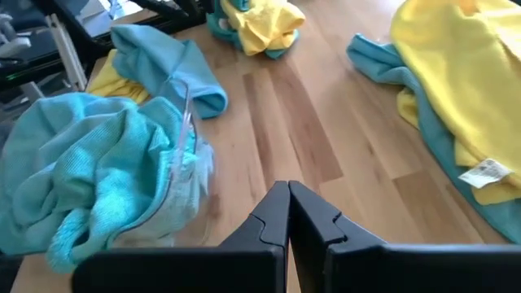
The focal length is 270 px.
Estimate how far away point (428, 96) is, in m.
0.29
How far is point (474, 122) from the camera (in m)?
0.25
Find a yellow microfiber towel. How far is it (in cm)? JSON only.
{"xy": [457, 36], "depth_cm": 30.6}
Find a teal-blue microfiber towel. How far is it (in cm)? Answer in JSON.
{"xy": [158, 60], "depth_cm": 42.6}
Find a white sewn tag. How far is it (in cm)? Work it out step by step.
Pixel: (489, 172)
Opposite edges: (478, 164), (490, 182)
Apparent span = √((490 - 478)² + (182 - 164)²) = 22 px
True span ≈ 1.8 cm
Distance from the camera = focal length × true span / apparent span = 270 × 1.8 / 22 = 22.1 cm
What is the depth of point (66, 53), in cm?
52.1
